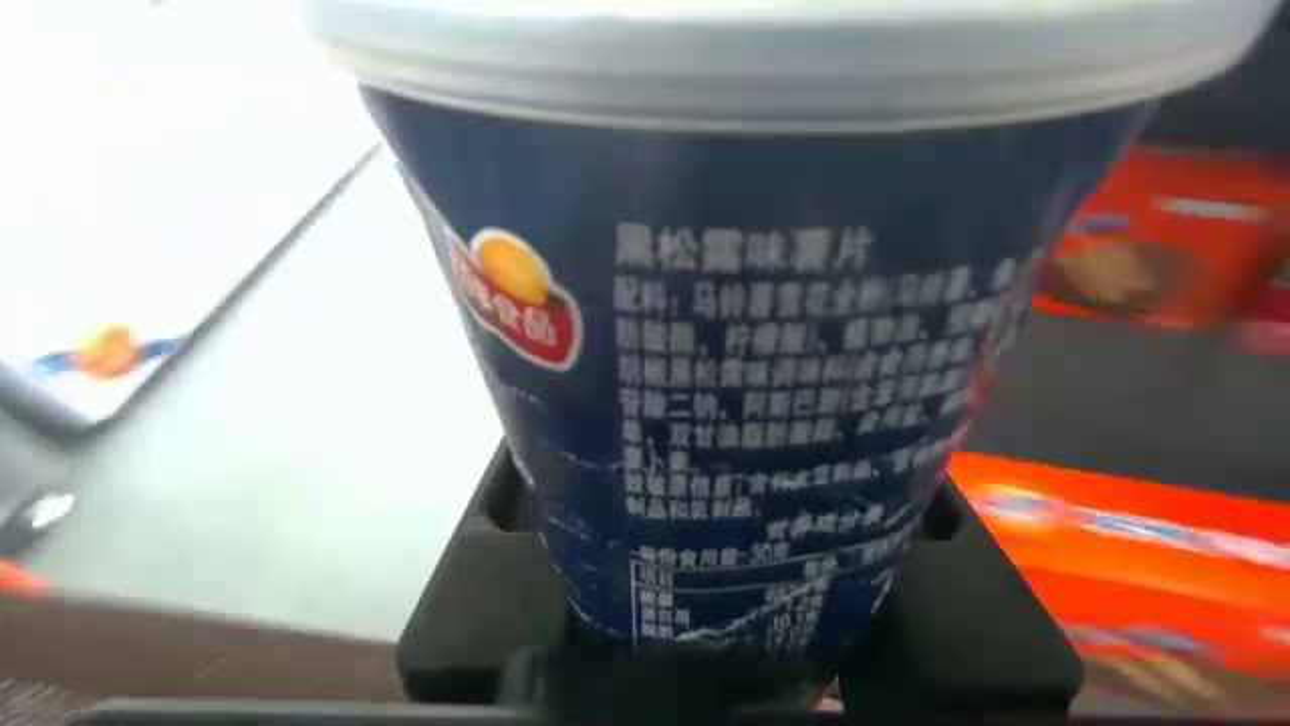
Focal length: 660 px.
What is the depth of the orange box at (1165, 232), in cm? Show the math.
Real span ≈ 9.5 cm
Opposite edges: (1153, 323), (1176, 151)
Span in the image = √((1176 − 1153)² + (323 − 151)²) = 174 px
Depth = focal length × real span ÷ span in the image = 660 × 9.5 ÷ 174 = 36.0 cm
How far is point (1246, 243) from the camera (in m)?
0.330
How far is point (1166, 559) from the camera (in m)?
0.209
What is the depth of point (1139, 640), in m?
0.225
